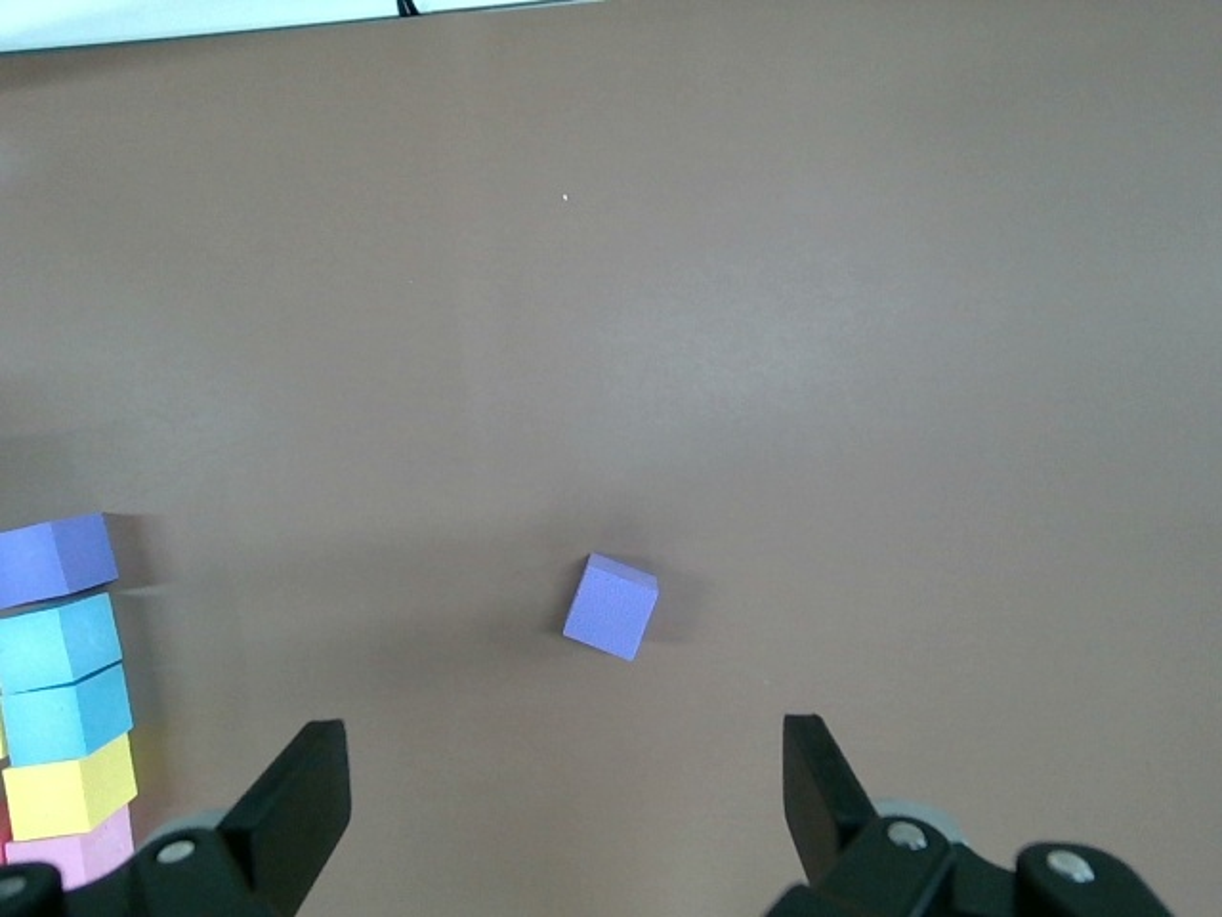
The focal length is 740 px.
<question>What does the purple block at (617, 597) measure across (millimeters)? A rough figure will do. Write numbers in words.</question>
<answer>Fifty-nine millimetres.</answer>
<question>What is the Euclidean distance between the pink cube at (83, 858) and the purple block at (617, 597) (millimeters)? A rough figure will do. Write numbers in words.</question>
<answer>Four hundred ninety-one millimetres.</answer>
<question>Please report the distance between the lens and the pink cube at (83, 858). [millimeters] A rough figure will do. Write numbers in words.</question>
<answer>Six hundred two millimetres.</answer>
